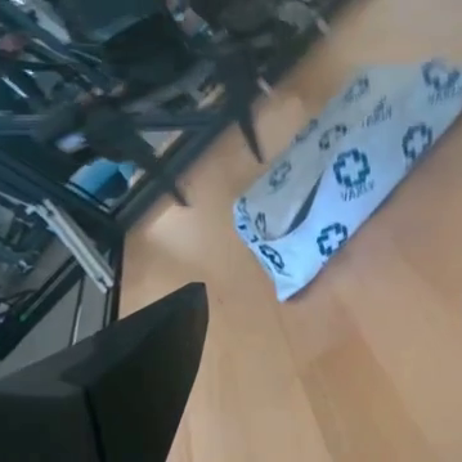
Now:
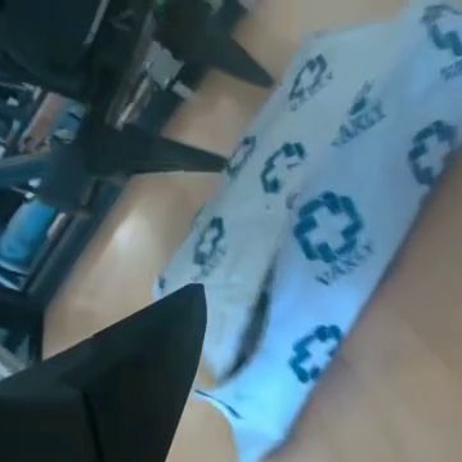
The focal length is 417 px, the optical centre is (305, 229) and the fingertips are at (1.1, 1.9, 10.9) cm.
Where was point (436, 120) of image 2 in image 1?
[422, 122]
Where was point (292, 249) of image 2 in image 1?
[330, 176]
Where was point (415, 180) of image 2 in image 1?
[404, 154]
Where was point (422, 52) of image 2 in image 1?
[418, 85]
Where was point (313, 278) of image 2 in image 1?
[339, 194]
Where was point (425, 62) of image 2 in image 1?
[419, 91]
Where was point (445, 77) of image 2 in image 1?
[430, 101]
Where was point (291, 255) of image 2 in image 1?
[329, 179]
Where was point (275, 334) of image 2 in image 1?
[312, 219]
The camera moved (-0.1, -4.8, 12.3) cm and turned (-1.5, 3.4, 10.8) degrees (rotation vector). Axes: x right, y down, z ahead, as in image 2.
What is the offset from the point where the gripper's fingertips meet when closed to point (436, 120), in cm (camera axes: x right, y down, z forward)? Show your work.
Same point in image 1: (422, 122)
Lens distortion: small
With the camera's turn undone = (422, 122) rotated by (1.5, -3.4, -10.8) degrees = (374, 94)
Disparity in x = 374 - 436 = -62 px
Pixels from centre = 374 - 305 = 69 px
Depth = (focal length * move right - pixels from centre * move ahead) / disparity = (417 * (-0.1) - 69 * 12.3) / (-62) = (-41.7 - 848.7) / (-62) = -890.4 / (-62) = 14.4 cm
Right of the camera = (x - centre x) * depth / focal length = (436 - 305) * 14.4 / 417 = 4.5 cm
Down from the camera = (y - centre y) * depth / focal length = (120 - 229) * 14.4 / 417 = -3.8 cm
From the fingertips = (right, down, depth) - fingertips = (4.5, -3.8, 14.4) - (1.1, 1.9, 10.9) = (3.4, -5.7, 3.5) cm
Is that point where the fingertips would close? no
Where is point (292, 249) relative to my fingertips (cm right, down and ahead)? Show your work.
Same point in image 1: (330, 176)
Lens distortion: small
With the camera's turn undone = (330, 176) rotated by (1.5, -3.4, -10.8) degrees = (294, 164)
Disparity in y = 164 - 249 = -85 px
Pixels from centre = 164 - 229 = -65 px
Depth = (focal length * move down - pixels from centre * move ahead) / disparity = (417 * (-4.8) - (-65) * 12.3) / (-85) = (-2001.6 - (-799.5)) / (-85) = -1202.1 / (-85) = 14.1 cm
Right of the camera = (x - centre x) * depth / focal length = (292 - 305) * 14.1 / 417 = -0.4 cm
Down from the camera = (y - centre y) * depth / focal length = (249 - 229) * 14.1 / 417 = 0.7 cm
From the fingertips = (right, down, depth) - fingertips = (-0.4, 0.7, 14.1) - (1.1, 1.9, 10.9) = (-1.5, -1.2, 3.2) cm
Is that point where the fingertips would close? no
